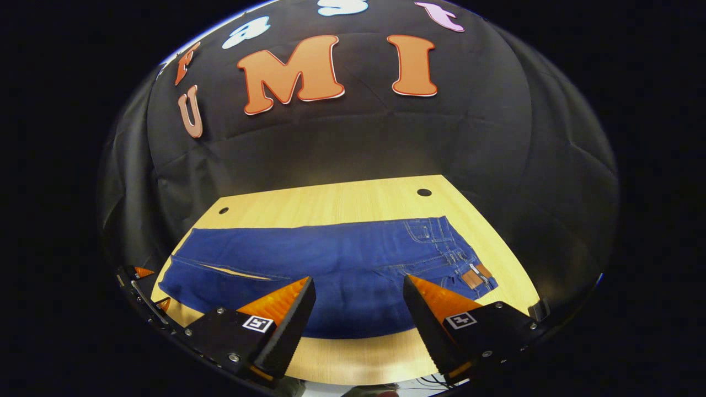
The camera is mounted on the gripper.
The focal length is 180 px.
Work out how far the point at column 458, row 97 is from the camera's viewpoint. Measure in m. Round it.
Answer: 0.48
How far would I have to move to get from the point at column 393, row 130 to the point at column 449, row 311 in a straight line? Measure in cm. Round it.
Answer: 64
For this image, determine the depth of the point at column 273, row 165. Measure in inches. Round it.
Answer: 27
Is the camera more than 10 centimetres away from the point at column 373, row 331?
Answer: yes
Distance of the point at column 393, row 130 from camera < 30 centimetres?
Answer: no
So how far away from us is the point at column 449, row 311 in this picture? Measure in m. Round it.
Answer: 0.08
